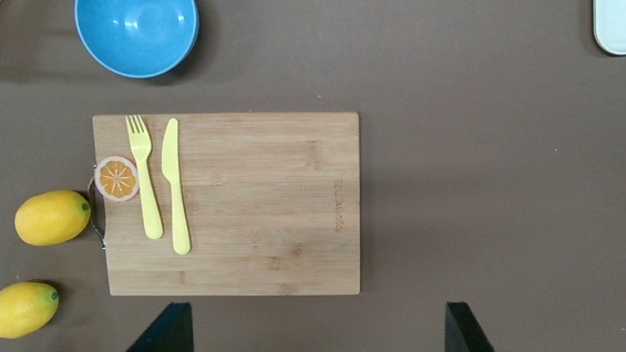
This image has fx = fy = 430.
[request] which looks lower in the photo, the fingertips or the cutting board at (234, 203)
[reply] the fingertips
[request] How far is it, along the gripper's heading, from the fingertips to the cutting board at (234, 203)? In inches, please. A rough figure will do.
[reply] about 15 inches
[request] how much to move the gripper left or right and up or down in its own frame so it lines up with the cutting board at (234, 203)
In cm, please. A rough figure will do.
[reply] 13 centimetres left, then 4 centimetres down
